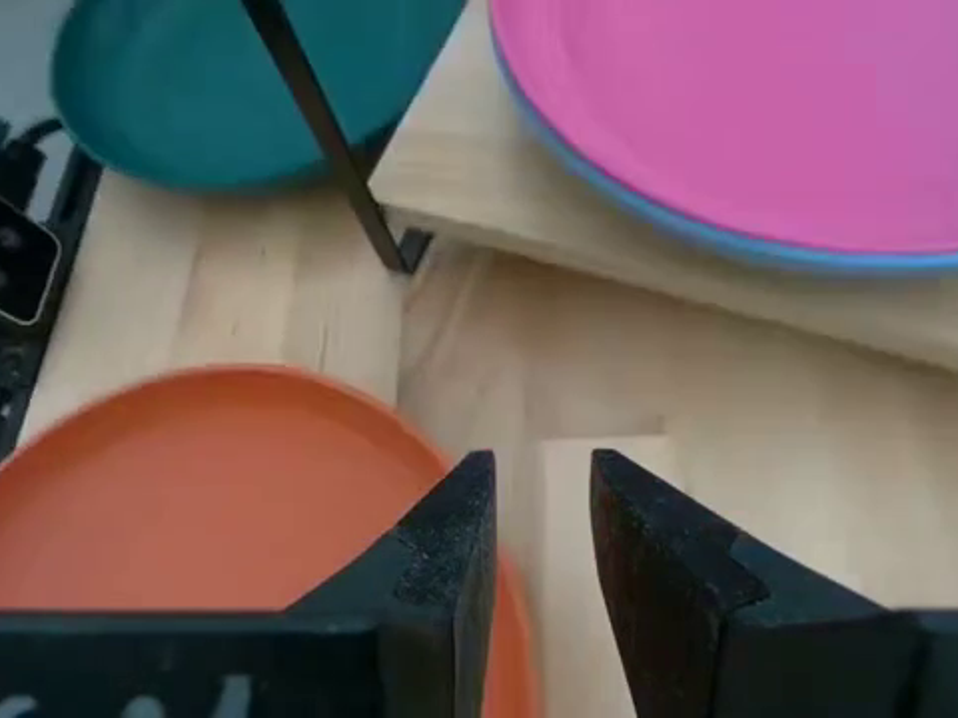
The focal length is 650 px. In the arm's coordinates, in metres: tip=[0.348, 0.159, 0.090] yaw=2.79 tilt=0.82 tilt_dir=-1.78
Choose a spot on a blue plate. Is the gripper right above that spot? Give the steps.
Blue plate: pixel (793, 254)
Where the gripper would land: (572, 562)
Offset right in the image ~ 0.055 m
Offset up in the image ~ 0.055 m
Image right, in the arm's axes = (cos(yaw), sin(yaw)) = (cos(2.79), sin(2.79)) = (-0.939, 0.344)
Image up, in the arm's axes = (-sin(yaw), cos(yaw)) = (-0.344, -0.939)
Move = offset right * image right + offset up * image up = 0.055 * (-0.939, 0.344) + 0.055 * (-0.344, -0.939) = (-0.071, -0.033) m
Goal = tip + move = (0.348, 0.159) + (-0.071, -0.033) = (0.277, 0.126) m
Length of the move = sqrt((-0.071)**2 + (-0.033)**2) = 0.078 m
Lined up (within 0.02 m)? 0.078 >= 0.02, so no
